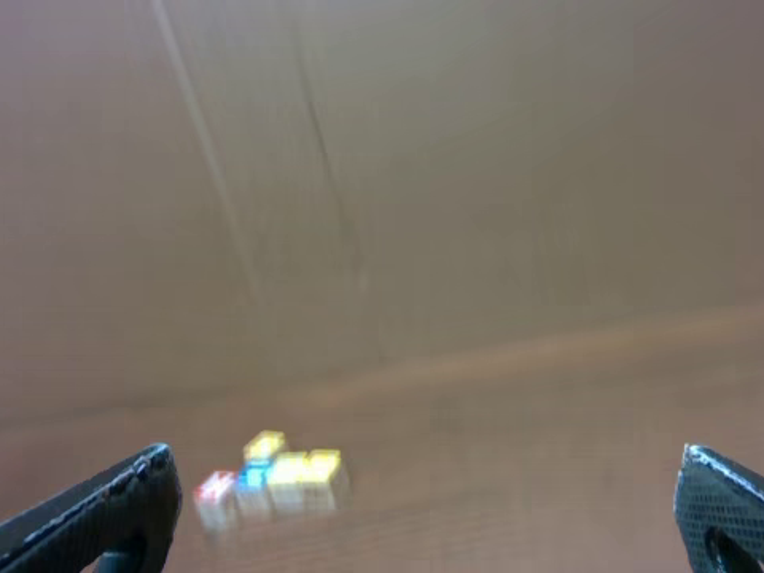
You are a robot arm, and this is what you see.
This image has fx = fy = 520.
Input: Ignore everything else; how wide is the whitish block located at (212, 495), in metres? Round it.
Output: Probably around 0.03m.
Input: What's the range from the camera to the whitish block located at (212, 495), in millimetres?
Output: Roughly 437mm from the viewpoint.
